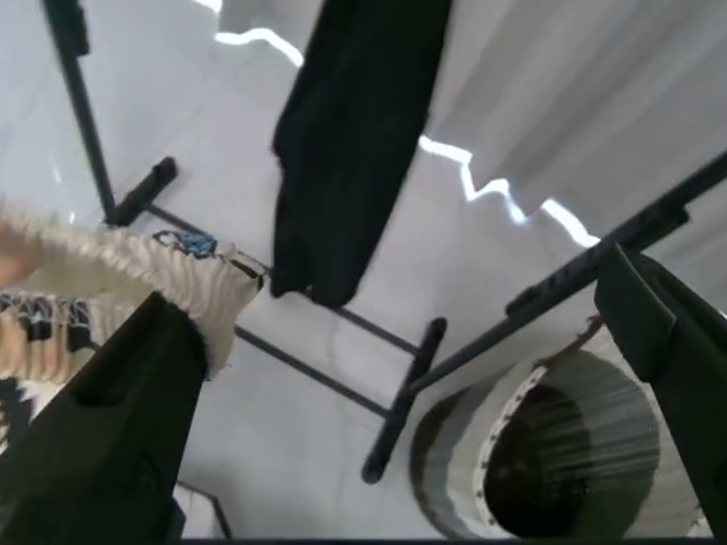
Where along the depth axis is the spot at (176, 224), counting from the camera, in meters?
Answer: That's 1.102 metres.
The spot at (237, 41) from the spot at (536, 462), distance, in meters?
Answer: Straight line: 1.343 metres.
I need to know: is the spot at (140, 77) over 0.53 metres from the camera?
Answer: yes
Give me the depth of the spot at (536, 462). Answer in meters.
Answer: Maybe 1.070 metres.
